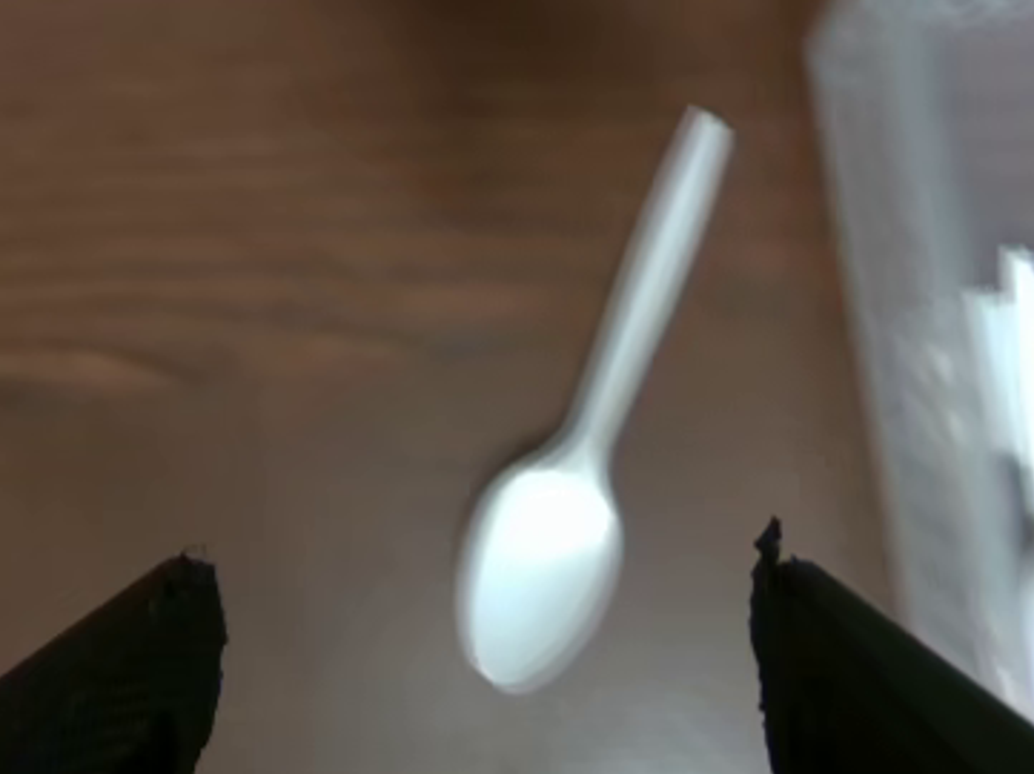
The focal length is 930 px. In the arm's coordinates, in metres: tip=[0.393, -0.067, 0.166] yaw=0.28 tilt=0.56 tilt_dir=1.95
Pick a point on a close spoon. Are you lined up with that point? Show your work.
Close spoon: at (542, 540)
Going straight down, the gripper lands at: (511, 455)
Gap right in the picture ≈ 0.009 m
Gap up in the picture ≈ -0.023 m
Picture right, in the arm's axes = (cos(yaw), sin(yaw)) = (cos(0.28), sin(0.28)) = (0.961, 0.276)
Picture up, in the arm's axes = (-sin(yaw), cos(yaw)) = (-0.276, 0.961)
Move = gap right × picture right + gap up × picture up = 0.009 × (0.961, 0.276) + (-0.023) × (-0.276, 0.961) = (0.015, -0.020) m
Goal = tip + move = (0.393, -0.067) + (0.015, -0.020) = (0.408, -0.087) m
Length of the move = √(0.015² + (-0.020)²) = 0.025 m
Lined up (within 0.02 m)? 0.025 ≥ 0.02, so no
